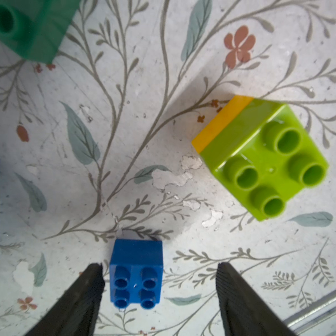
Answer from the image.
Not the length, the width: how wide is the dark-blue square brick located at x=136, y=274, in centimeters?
The breadth of the dark-blue square brick located at x=136, y=274 is about 3.0 centimeters.

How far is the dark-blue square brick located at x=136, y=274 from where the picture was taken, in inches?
Along the camera's viewing axis, the dark-blue square brick located at x=136, y=274 is 4.2 inches out.

